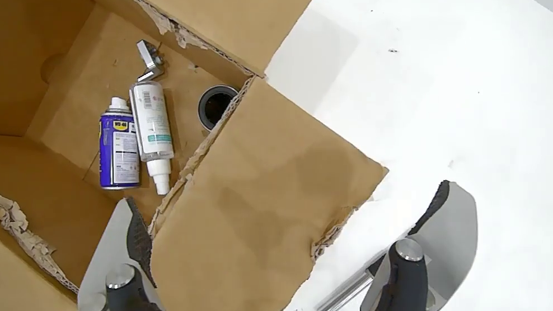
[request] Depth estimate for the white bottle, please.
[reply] 12.4 inches
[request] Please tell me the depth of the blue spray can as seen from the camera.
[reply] 12.6 inches
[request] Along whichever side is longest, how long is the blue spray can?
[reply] 4.5 inches
